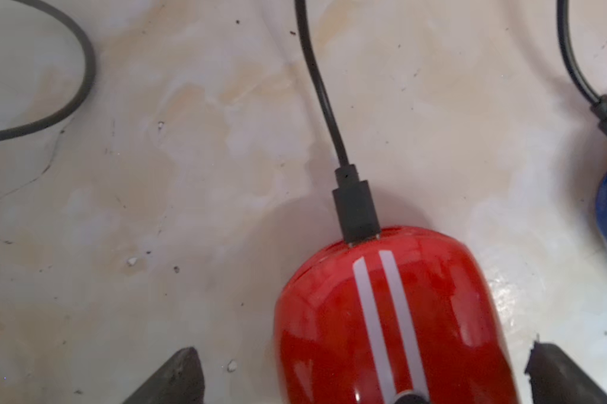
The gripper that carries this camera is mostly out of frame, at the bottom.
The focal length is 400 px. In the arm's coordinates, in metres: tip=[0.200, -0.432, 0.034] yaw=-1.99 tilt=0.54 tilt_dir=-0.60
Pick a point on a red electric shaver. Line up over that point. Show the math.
Red electric shaver: at (397, 361)
Going straight down, the gripper lands at: (359, 376)
Error right in the picture ≈ 0.006 m
Error up in the picture ≈ 0.009 m
Picture right, in the arm's axes = (cos(yaw), sin(yaw)) = (cos(-1.99), sin(-1.99)) = (-0.407, -0.913)
Picture up, in the arm's axes = (-sin(yaw), cos(yaw)) = (0.913, -0.407)
Move = error right × picture right + error up × picture up = 0.006 × (-0.407, -0.913) + 0.009 × (0.913, -0.407) = (0.006, -0.009) m
Target = tip + move = (0.200, -0.432) + (0.006, -0.009) = (0.206, -0.441) m
Distance to move = √(0.006² + (-0.009)²) = 0.011 m
Lined up before the move (within 0.02 m)? 0.011 < 0.02, so yes
